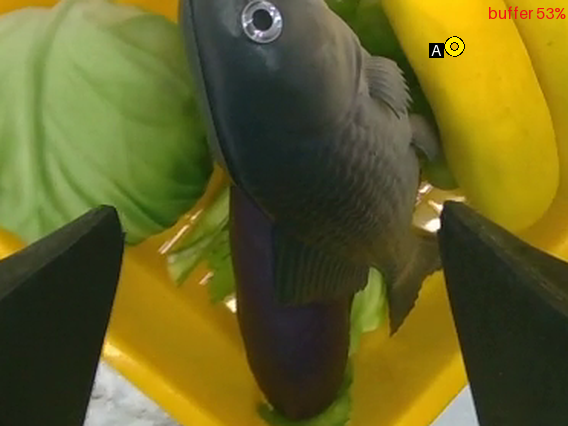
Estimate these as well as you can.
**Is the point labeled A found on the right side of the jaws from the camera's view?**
yes

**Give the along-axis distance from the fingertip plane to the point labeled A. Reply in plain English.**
The point labeled A is 6 centimetres ahead.

